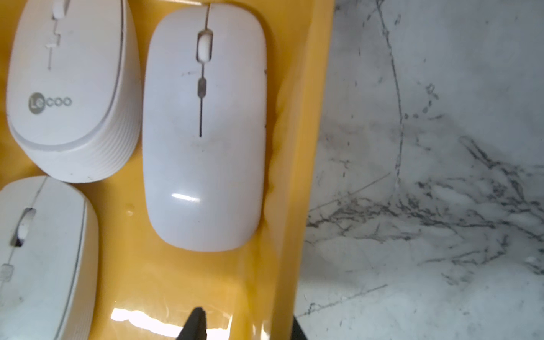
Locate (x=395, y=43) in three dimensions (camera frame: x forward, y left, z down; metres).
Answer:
(0.141, -0.061, -0.059)

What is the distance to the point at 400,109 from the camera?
13.9 cm

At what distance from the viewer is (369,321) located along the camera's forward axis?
0.135 m

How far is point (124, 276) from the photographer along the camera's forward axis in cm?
13.1

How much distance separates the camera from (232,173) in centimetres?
10.5

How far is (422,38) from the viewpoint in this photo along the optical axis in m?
0.141

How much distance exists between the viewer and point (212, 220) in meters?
0.106

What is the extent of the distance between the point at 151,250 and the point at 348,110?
0.410 ft

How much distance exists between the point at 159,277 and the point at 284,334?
0.301 ft

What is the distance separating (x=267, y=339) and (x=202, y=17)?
0.118 metres

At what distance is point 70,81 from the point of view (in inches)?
4.19

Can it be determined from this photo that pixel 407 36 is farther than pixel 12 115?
Yes

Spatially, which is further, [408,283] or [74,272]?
[408,283]

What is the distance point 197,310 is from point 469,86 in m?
0.158

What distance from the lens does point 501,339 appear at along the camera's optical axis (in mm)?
137

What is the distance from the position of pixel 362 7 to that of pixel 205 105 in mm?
97

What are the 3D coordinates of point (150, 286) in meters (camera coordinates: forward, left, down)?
(0.132, 0.067, 0.059)

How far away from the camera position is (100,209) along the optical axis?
0.429 ft

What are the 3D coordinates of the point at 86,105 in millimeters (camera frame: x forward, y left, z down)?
(106, 82, -26)

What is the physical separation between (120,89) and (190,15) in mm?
44

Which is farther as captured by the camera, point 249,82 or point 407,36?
point 407,36
